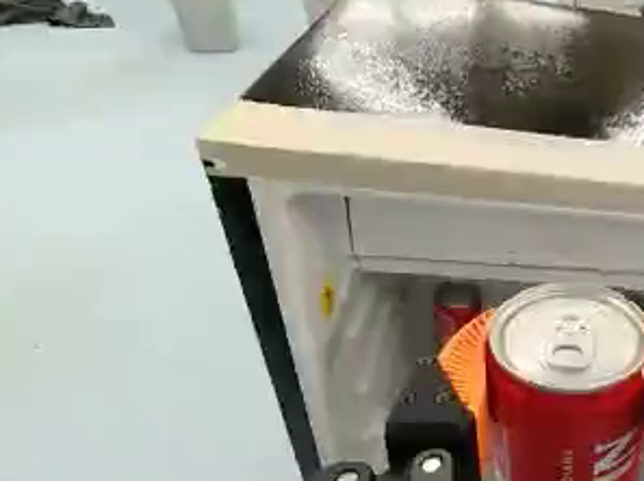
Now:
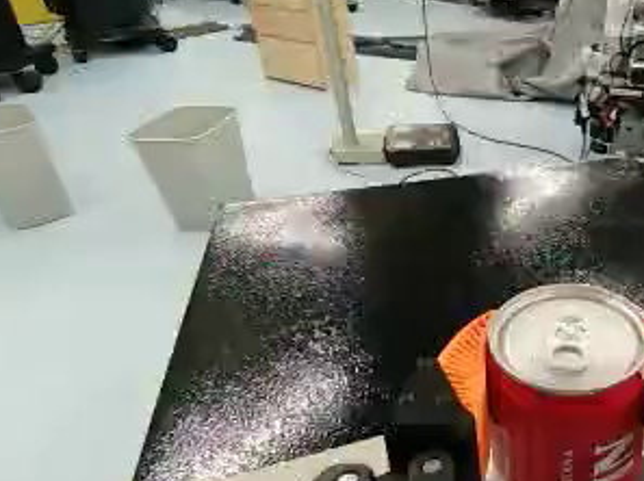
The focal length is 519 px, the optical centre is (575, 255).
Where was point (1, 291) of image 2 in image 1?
[169, 96]
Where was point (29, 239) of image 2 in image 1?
[200, 60]
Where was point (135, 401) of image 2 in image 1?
hidden
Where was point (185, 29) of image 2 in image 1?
out of view
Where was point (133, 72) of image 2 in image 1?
out of view
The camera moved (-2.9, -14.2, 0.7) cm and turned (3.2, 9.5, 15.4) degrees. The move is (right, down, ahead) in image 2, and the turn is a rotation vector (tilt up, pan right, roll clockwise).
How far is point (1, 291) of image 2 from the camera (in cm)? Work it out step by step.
Same point in image 1: (169, 96)
Lens distortion: too large to triangulate
Estimated depth: about 156.7 cm
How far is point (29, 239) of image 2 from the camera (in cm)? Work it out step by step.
Same point in image 1: (200, 60)
Lens distortion: too large to triangulate
Estimated depth: about 180.2 cm
